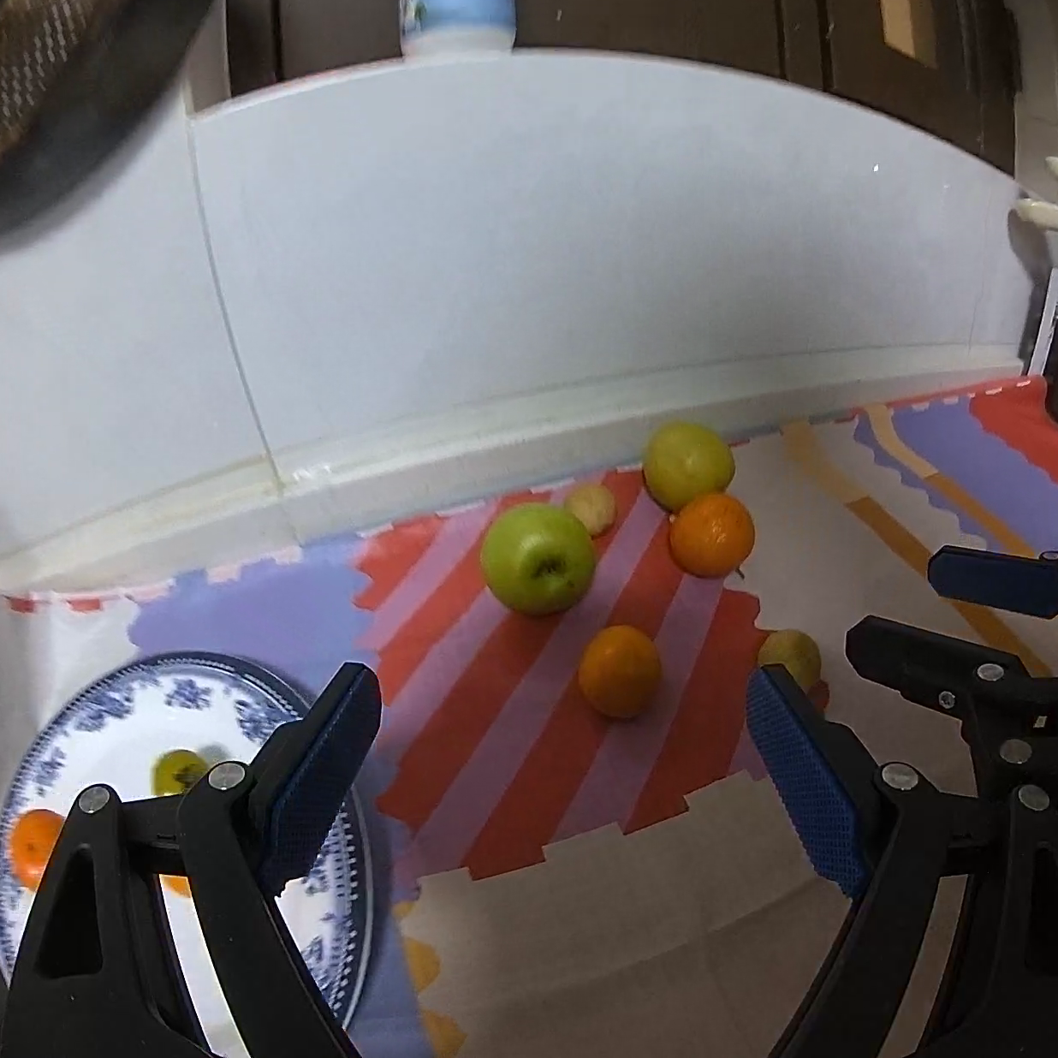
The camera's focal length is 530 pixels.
What does the orange fruit at <618, 666> measure across? Measure in cm. Use a full sentence. -> The orange fruit at <618, 666> measures 3.1 cm across.
Give the depth of the green apple at <537, 558> relative to the camera. Measure in cm. Use a full sentence. -> From the viewpoint of this photo, the green apple at <537, 558> is 21.3 cm away.
How wide does the hand have to open to take the green apple at <537, 558>? Measure in cm. Use a full sentence. -> Measured across, the green apple at <537, 558> comes to 4.8 cm.
